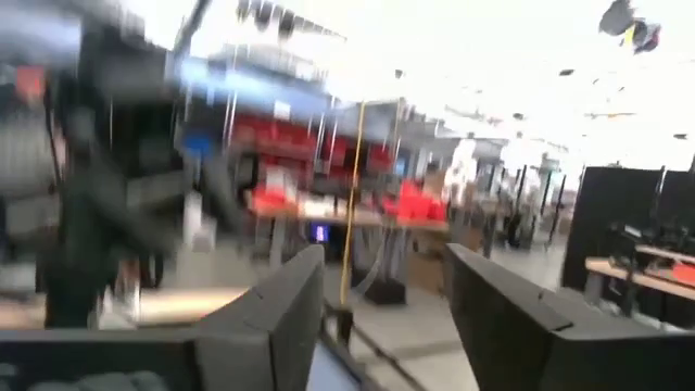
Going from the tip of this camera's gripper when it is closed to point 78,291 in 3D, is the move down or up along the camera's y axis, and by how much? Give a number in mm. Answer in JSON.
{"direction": "down", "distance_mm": 107}

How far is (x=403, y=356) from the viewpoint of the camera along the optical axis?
2.302 meters

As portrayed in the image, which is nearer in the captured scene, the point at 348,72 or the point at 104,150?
the point at 104,150

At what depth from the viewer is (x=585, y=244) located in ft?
11.759

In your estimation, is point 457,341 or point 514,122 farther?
point 514,122

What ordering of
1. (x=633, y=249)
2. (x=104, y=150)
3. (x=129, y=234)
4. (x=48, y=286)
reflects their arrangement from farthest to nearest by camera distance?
(x=633, y=249) → (x=48, y=286) → (x=104, y=150) → (x=129, y=234)

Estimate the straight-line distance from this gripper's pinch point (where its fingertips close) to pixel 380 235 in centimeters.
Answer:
352.6

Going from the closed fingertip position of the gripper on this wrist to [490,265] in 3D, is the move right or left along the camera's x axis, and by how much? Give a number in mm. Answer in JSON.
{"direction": "right", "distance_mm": 24}

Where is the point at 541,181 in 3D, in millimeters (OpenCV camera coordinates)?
(2493, -193, 4524)

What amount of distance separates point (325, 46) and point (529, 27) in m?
2.239

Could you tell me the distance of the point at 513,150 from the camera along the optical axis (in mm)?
4503

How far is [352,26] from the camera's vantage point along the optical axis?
13.466 feet

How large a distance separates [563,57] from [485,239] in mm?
2168

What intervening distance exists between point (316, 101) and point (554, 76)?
2.774m

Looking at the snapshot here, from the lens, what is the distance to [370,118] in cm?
454.9

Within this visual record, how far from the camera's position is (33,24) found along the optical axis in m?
3.724

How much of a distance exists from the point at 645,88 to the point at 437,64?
86.55 inches

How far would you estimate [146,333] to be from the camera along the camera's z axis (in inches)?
1.37

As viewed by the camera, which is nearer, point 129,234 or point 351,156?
point 129,234

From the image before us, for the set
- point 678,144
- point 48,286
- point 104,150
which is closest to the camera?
point 104,150

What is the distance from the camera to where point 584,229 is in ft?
11.847

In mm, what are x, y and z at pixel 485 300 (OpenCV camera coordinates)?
(31, 23, 78)

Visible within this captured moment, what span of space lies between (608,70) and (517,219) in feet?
6.425

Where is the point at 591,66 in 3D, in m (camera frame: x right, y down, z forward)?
(2.616, -1.403, 3.752)

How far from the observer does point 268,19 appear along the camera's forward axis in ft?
12.745

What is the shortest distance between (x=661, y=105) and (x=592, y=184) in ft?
3.854

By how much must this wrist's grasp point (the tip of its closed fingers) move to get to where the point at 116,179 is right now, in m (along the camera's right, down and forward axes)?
(-0.175, -0.031, 0.137)
